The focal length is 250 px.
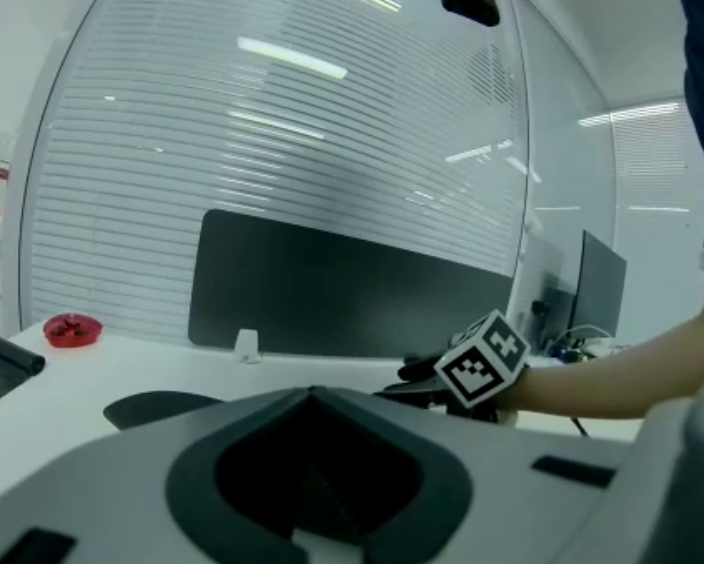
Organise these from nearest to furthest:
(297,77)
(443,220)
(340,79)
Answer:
1. (297,77)
2. (340,79)
3. (443,220)

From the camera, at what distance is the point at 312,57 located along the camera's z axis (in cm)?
39.7

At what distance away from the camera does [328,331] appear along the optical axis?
0.479 metres

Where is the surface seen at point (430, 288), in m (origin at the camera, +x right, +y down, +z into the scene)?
(0.176, 0.015, 0.566)

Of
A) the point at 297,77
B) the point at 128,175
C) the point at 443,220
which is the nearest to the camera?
the point at 128,175

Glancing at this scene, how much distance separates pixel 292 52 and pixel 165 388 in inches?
24.95

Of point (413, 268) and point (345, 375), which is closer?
point (345, 375)

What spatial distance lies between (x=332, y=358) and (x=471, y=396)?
11.48 inches

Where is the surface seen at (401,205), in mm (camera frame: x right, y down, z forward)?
(112, -166, 540)

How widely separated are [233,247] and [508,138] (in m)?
0.840

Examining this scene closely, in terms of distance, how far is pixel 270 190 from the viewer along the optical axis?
41.7cm

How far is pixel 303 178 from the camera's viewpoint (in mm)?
439

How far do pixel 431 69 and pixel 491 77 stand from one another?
0.272 meters

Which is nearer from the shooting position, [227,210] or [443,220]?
[227,210]

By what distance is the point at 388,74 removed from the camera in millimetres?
473

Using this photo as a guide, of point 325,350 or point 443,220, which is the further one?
point 443,220

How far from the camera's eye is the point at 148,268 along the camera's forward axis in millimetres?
348

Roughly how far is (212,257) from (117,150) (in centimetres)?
26.8

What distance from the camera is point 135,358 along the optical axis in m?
0.295

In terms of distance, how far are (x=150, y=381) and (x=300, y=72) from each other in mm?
600

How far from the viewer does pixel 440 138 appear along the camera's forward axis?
55.7 centimetres

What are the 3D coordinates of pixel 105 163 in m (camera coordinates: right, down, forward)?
(-0.417, -0.206, 0.279)

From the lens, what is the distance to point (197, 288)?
0.361 meters
